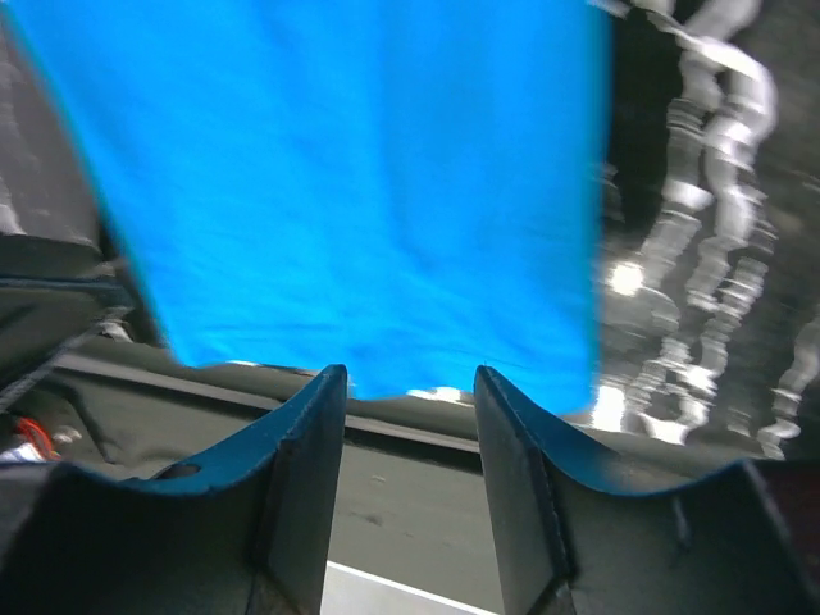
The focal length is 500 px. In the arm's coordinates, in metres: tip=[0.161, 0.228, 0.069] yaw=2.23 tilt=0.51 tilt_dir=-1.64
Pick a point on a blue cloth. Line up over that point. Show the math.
Blue cloth: pixel (346, 182)
Where the gripper would land: (465, 294)
Error right in the image ≈ -0.047 m
Error up in the image ≈ 0.039 m
Image right, in the arm's axes = (cos(yaw), sin(yaw)) = (cos(2.23), sin(2.23)) = (-0.612, 0.790)
Image up, in the arm's axes = (-sin(yaw), cos(yaw)) = (-0.790, -0.612)
Move = error right × image right + error up × image up = -0.047 × (-0.612, 0.790) + 0.039 × (-0.790, -0.612) = (-0.002, -0.061) m
New position = tip + move = (0.161, 0.228) + (-0.002, -0.061) = (0.159, 0.167) m
Distance to move = √((-0.002)² + (-0.061)²) = 0.061 m
Lined up already (within 0.02 m)? 0.061 ≥ 0.02, so no
